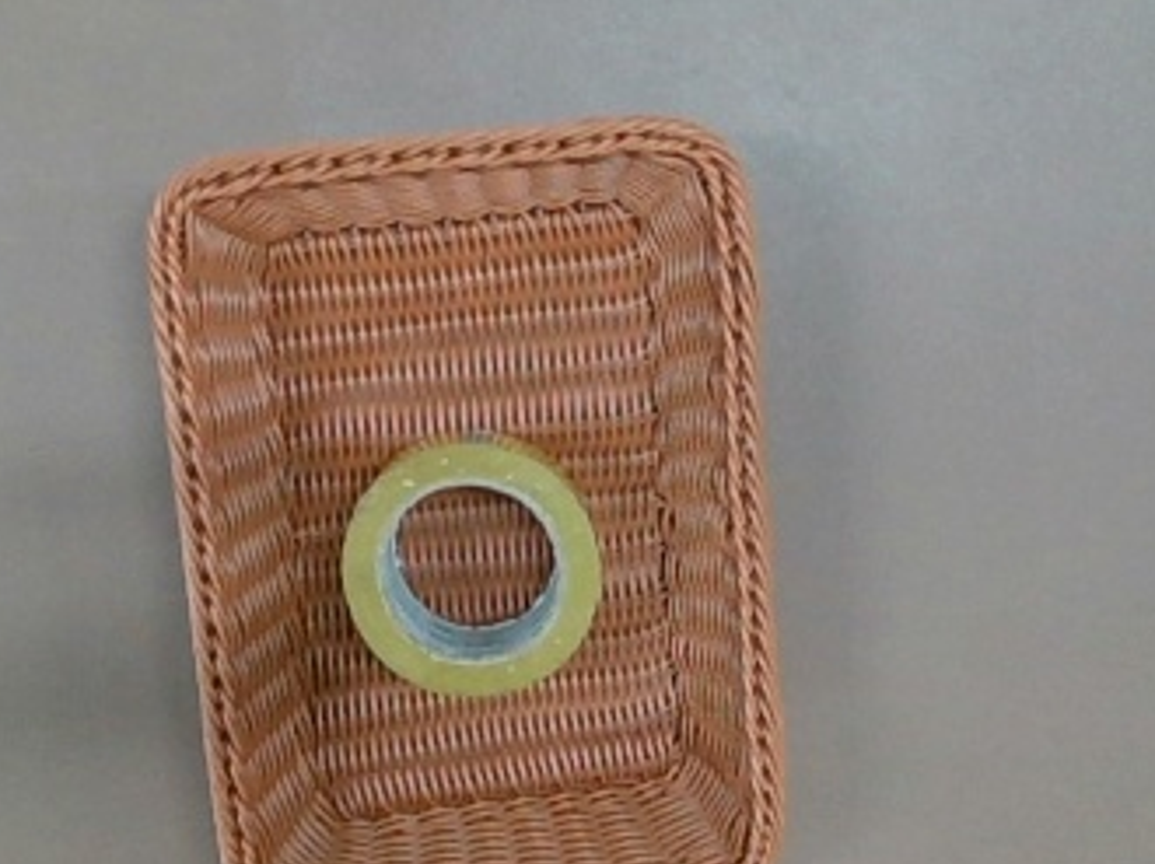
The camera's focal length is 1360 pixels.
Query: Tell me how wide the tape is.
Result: ~108 millimeters.
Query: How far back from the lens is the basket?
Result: ~607 millimeters.
